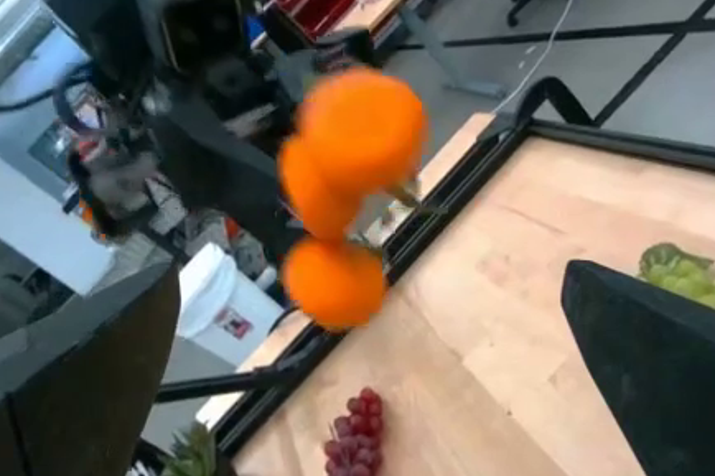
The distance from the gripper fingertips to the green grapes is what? Around 15.3 inches, I'd say.
